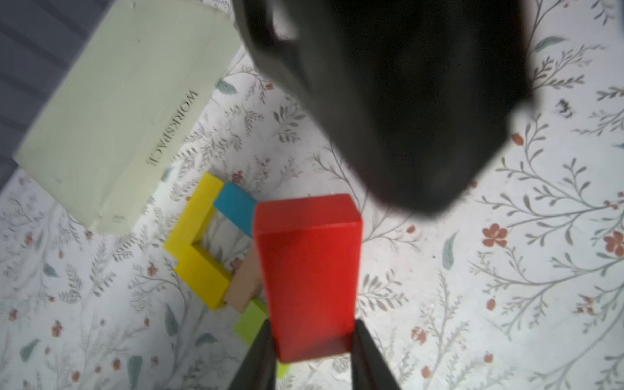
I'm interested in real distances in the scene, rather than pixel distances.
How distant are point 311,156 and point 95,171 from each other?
23.5 centimetres

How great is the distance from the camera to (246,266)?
0.717 feet

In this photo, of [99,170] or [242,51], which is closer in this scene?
[99,170]

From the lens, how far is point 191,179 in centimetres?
27.1

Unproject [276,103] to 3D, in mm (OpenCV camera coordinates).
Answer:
(-40, -96, 264)

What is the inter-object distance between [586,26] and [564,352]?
9.94 inches

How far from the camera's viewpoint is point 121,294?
26.2 cm

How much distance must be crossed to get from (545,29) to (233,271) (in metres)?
0.361

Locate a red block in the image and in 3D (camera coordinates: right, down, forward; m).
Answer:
[308, 270], at (-0.001, 0.022, 0.072)

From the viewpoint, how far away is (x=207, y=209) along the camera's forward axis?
24.2cm

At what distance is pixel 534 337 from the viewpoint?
0.556ft

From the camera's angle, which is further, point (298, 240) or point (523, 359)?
point (523, 359)

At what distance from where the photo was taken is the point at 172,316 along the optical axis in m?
0.242

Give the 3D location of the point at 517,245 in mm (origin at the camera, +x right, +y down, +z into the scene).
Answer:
(163, 37, 183)

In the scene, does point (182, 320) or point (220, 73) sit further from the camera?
point (220, 73)

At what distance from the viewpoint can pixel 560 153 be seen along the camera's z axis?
189mm

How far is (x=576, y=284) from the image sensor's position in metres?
0.170

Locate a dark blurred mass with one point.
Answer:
(393, 81)

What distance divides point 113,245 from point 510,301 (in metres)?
0.406
